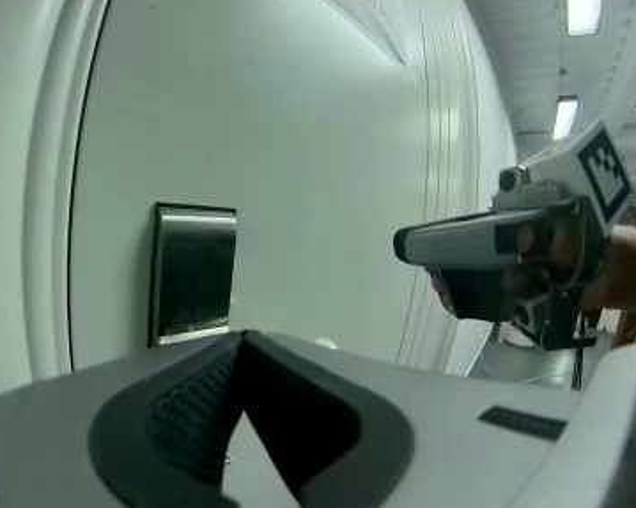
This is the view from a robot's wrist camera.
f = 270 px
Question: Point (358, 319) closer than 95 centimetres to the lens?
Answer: yes

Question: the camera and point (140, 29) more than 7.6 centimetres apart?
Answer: yes

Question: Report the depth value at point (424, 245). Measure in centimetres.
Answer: 18 centimetres

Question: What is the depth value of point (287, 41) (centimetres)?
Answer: 23 centimetres

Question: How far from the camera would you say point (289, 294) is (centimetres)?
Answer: 30 centimetres

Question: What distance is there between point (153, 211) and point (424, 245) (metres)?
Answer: 0.19 metres

